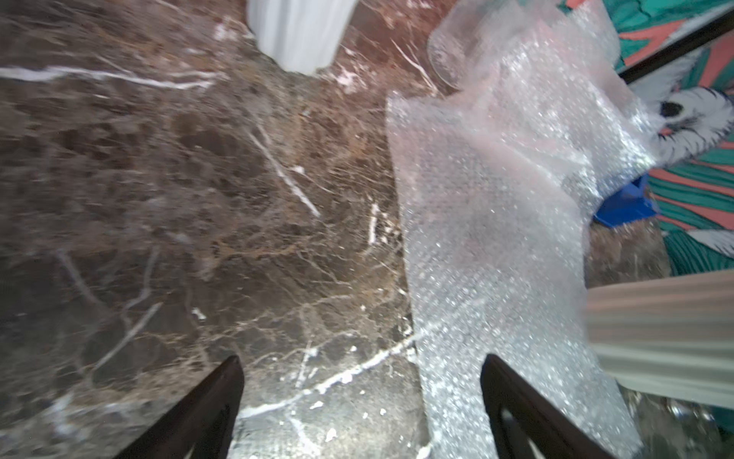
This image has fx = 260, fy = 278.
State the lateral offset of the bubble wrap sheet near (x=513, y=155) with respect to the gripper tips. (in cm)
Right by 21.5 cm.
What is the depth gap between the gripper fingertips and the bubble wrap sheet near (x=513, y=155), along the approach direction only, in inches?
About 11.8 in.
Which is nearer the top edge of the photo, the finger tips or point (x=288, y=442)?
The finger tips.
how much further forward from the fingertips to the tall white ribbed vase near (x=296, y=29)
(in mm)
About 182 mm.
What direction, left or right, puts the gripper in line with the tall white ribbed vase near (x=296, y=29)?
Left.
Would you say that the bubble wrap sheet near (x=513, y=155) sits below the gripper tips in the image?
No.
